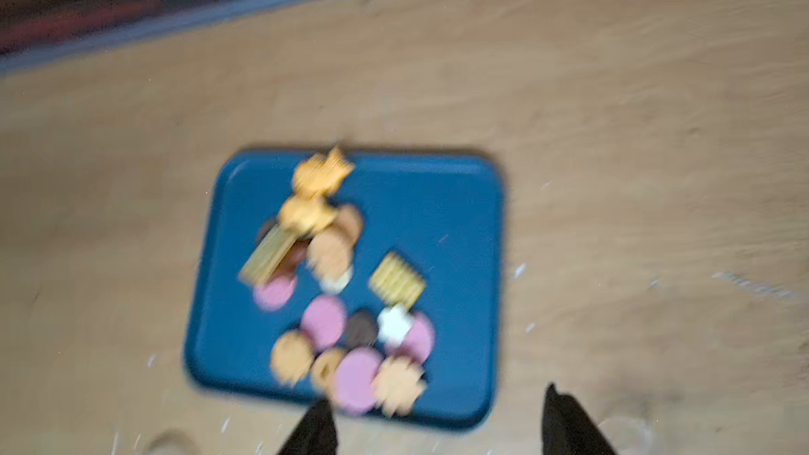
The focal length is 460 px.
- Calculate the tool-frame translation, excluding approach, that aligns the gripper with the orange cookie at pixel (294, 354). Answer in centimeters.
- Left by 12.8 centimeters / down by 24.6 centimeters
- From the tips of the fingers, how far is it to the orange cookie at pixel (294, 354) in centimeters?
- About 36.5 centimeters
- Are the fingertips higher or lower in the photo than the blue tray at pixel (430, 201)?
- Lower
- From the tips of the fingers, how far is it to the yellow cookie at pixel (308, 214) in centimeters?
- About 36.9 centimeters
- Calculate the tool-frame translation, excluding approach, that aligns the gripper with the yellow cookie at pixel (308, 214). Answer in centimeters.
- Left by 12.3 centimeters / down by 15.3 centimeters
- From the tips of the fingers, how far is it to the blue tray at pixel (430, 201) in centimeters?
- About 34.3 centimeters
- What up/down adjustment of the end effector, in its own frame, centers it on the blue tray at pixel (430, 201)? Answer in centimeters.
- Down by 13.9 centimeters
